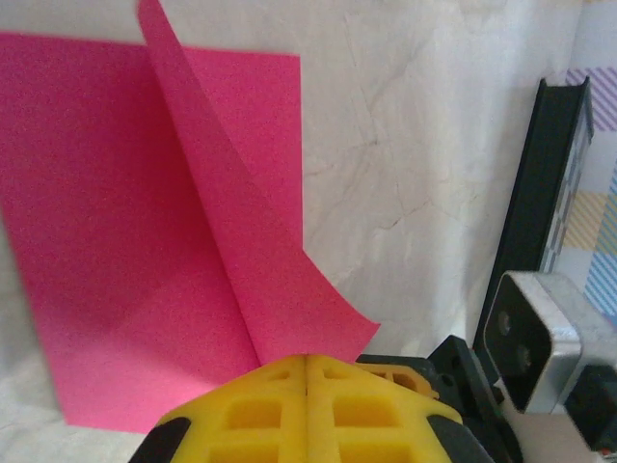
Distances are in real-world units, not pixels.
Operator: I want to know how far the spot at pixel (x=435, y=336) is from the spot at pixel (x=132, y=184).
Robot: roughly 28.6 cm
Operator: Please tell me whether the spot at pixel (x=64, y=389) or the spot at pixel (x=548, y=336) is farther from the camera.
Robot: the spot at pixel (x=548, y=336)
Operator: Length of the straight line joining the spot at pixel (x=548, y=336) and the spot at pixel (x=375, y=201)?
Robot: roughly 9.9 cm
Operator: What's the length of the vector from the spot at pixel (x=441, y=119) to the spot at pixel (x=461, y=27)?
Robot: roughly 5.8 cm
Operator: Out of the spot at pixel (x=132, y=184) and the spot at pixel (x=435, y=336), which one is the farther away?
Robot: the spot at pixel (x=435, y=336)
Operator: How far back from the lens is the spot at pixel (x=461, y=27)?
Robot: roughly 23.6 cm
